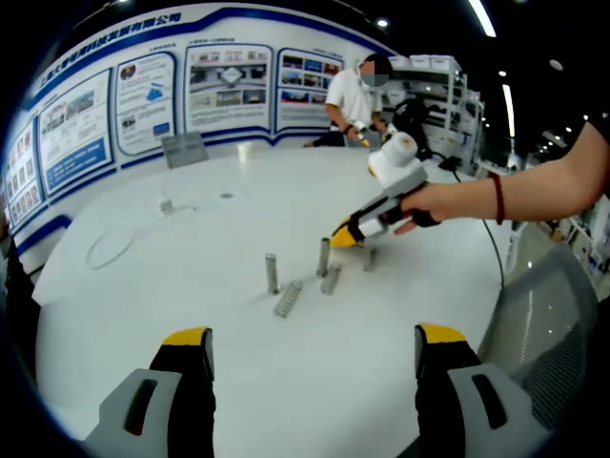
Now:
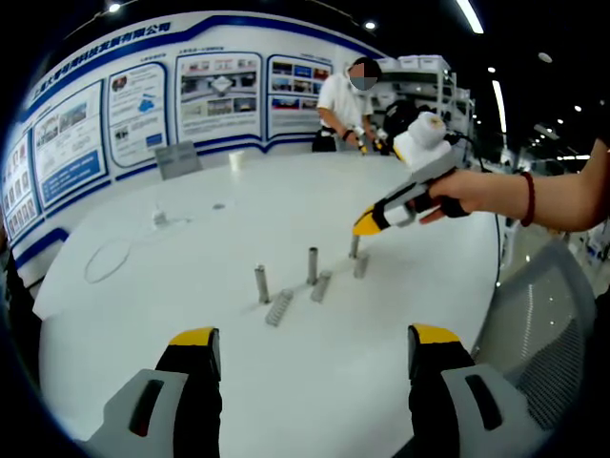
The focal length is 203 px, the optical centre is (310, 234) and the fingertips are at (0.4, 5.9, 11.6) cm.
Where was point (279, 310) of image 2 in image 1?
[288, 301]
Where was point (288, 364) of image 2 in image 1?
[296, 358]
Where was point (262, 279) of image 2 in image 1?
[272, 268]
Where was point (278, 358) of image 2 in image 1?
[286, 350]
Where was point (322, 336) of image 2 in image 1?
[332, 329]
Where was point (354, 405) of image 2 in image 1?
[359, 401]
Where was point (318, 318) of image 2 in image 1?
[327, 310]
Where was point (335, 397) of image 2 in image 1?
[341, 393]
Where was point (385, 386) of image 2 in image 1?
[390, 383]
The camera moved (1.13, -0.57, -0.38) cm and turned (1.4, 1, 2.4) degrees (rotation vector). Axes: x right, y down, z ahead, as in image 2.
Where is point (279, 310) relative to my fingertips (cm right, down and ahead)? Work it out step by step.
Same point in image 1: (288, 301)
Lens distortion: small
With the camera's turn undone = (288, 301) rotated by (-1.4, -1, -2.4) degrees = (287, 308)
Parallax in x = 287 − 279 = 8 px, too small to triangulate
Depth by eye ≈ 23.7 cm
Right of the camera ≈ -3.9 cm
Down from the camera ≈ 9.5 cm
From the fingertips = (right, down, depth) − fingertips = (-3.9, 9.5, 23.7) − (0.4, 5.9, 11.6) = (-4.3, 3.6, 12.1) cm
Would the fingertips close on that exact spot? no
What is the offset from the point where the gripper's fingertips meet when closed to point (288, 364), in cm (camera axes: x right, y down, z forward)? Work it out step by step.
Same point in image 1: (296, 358)
Lens distortion: too large to triangulate
Depth by eye ≈ 17.7 cm
Right of the camera ≈ -2.3 cm
Down from the camera ≈ 13.5 cm
From the fingertips = (right, down, depth) − fingertips = (-2.3, 13.5, 17.7) − (0.4, 5.9, 11.6) = (-2.7, 7.6, 6.1) cm
Would the fingertips close on that exact spot? no
